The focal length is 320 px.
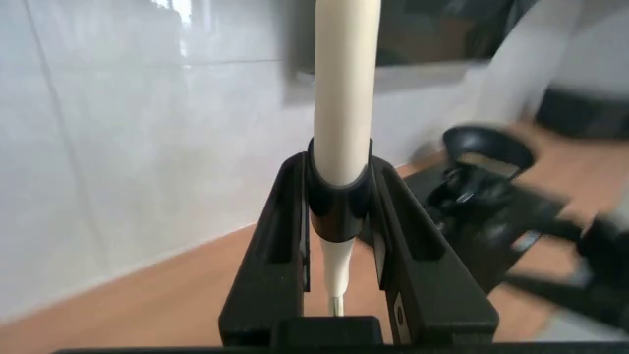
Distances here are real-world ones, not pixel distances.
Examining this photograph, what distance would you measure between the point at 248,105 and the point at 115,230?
355mm

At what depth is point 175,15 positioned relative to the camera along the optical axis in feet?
1.680

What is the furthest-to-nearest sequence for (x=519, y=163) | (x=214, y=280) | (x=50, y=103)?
(x=519, y=163)
(x=214, y=280)
(x=50, y=103)

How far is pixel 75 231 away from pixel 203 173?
0.245 meters

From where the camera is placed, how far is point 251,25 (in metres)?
0.603

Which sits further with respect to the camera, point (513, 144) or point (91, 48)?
point (513, 144)

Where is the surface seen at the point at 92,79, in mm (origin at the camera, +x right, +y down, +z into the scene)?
(-333, -154, 474)

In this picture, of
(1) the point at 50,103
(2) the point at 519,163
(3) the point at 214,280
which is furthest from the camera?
(2) the point at 519,163

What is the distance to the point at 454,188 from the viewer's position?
93.5 cm

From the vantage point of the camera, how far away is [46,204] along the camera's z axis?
1.644 feet

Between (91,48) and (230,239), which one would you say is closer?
(91,48)

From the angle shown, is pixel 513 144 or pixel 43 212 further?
pixel 513 144

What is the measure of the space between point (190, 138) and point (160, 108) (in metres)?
0.080

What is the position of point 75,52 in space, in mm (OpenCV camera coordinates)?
(-340, -183, 447)

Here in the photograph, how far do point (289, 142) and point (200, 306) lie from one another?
1.371 feet

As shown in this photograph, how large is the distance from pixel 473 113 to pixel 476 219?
72.1 centimetres

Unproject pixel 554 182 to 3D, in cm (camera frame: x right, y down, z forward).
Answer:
(92.2, 0.7, 119.1)

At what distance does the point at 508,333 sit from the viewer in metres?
0.598

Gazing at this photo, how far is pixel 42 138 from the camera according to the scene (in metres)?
0.463

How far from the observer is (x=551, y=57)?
1.704 meters

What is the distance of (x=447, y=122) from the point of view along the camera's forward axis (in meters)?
1.325

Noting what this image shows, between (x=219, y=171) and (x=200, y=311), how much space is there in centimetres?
28.4

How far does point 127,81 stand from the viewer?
50.5 cm
